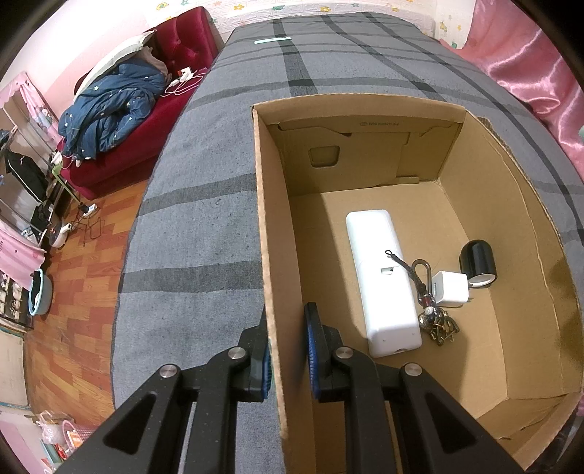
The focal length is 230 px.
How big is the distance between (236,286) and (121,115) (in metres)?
1.320

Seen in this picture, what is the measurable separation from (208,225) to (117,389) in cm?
23.1

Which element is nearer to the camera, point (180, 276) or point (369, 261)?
point (369, 261)

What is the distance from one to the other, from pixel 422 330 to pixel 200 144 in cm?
39.0

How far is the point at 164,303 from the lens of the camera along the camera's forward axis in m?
0.206

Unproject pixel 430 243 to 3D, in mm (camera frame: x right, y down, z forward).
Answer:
(149, -9, 201)

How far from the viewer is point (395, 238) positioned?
19.0 cm

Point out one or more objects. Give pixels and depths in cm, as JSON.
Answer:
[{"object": "small white plug cube", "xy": [451, 288], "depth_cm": 15.4}, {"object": "long white case", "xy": [381, 277], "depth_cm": 17.5}, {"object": "black cylinder", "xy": [477, 261], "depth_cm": 15.6}, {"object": "box wall", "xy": [272, 277], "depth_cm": 9.0}]

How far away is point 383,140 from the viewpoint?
18.6cm

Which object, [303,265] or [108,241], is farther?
[108,241]

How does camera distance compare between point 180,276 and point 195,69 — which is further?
point 195,69

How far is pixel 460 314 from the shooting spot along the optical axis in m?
0.164

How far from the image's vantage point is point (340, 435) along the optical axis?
0.135 m

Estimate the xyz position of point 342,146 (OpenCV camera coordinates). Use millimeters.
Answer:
(51, -100, 192)

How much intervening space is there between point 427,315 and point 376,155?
162 millimetres

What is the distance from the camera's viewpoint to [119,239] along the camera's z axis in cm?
104.8

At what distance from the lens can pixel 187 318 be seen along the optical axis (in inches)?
7.72

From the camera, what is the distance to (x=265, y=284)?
0.283ft
